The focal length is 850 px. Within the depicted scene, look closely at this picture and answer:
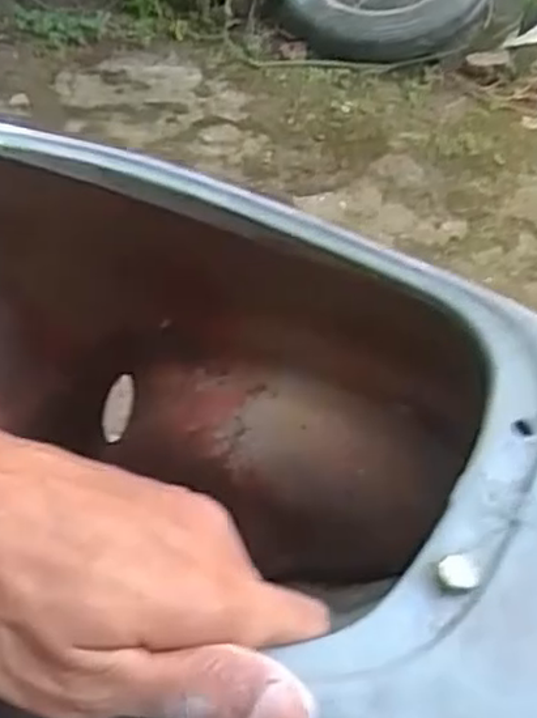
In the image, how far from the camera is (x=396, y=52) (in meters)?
1.499

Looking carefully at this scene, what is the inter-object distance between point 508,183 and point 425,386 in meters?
0.929

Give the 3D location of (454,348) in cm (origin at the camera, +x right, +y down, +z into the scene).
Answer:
(9.4, -0.5, 44.1)

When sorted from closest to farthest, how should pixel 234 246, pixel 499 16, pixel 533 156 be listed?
pixel 234 246, pixel 533 156, pixel 499 16

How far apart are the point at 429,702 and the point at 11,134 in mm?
344

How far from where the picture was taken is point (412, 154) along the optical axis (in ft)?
4.358

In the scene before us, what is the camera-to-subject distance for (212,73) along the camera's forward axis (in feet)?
4.849

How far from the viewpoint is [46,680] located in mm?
237

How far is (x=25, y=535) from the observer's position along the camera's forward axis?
24.5cm

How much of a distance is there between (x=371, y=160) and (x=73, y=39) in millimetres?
600

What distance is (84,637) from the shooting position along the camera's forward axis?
0.776 feet

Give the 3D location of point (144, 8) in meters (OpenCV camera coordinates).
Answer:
(-0.227, -0.637, 1.541)

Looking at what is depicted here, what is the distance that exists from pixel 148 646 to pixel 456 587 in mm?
103

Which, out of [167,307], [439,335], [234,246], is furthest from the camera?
[167,307]

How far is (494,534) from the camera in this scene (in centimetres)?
30.1

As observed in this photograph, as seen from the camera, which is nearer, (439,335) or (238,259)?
(439,335)

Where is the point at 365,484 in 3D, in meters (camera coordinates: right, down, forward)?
(0.051, 0.067, 0.459)

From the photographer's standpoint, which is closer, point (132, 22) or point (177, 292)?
point (177, 292)

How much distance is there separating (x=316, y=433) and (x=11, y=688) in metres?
0.260

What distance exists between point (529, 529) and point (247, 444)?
207 mm

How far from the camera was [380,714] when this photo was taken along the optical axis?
0.256 metres

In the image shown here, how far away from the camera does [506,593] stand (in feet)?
0.927

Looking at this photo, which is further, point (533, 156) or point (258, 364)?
point (533, 156)
